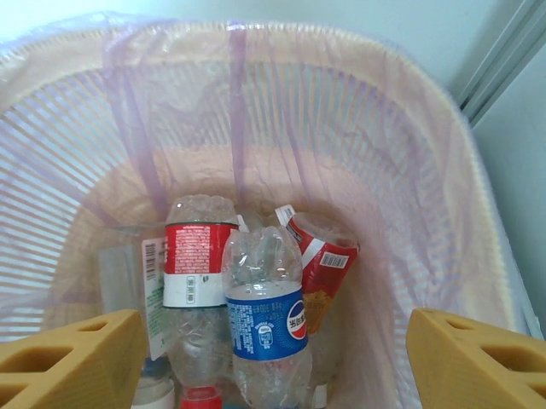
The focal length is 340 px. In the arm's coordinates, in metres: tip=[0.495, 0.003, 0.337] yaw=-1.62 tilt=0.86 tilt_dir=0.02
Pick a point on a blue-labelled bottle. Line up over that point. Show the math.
Blue-labelled bottle: at (265, 316)
Going straight down, the gripper lands at: (293, 336)
Offset right in the picture: about -0.018 m
Offset up in the picture: about 0.012 m
Picture right, in the arm's axes = (cos(yaw), sin(yaw)) = (cos(-1.62), sin(-1.62)) = (-0.049, -0.999)
Picture up, in the arm's axes = (-sin(yaw), cos(yaw)) = (0.999, -0.049)
Move = offset right * picture right + offset up * picture up = -0.018 * (-0.049, -0.999) + 0.012 * (0.999, -0.049) = (0.013, 0.017) m
New position = tip + move = (0.495, 0.003) + (0.013, 0.017) = (0.508, 0.020) m
Distance to move = sqrt(0.013^2 + 0.017^2) = 0.021 m
Lined up before the move (within 0.02 m)? 0.021 >= 0.02, so no
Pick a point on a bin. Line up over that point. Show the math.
Bin: at (384, 170)
Going straight down, the gripper lands at: (293, 336)
Offset right in the picture: about 0.059 m
Offset up in the picture: about 0.090 m
Picture right, in the arm's axes = (cos(yaw), sin(yaw)) = (cos(-1.62), sin(-1.62)) = (-0.049, -0.999)
Picture up, in the arm's axes = (-sin(yaw), cos(yaw)) = (0.999, -0.049)
Move = offset right * picture right + offset up * picture up = 0.059 * (-0.049, -0.999) + 0.090 * (0.999, -0.049) = (0.087, -0.063) m
New position = tip + move = (0.495, 0.003) + (0.087, -0.063) = (0.582, -0.060) m
Distance to move = sqrt(0.087^2 + (-0.063)^2) = 0.107 m
Lined up before the move (within 0.02 m)? 0.107 >= 0.02, so no
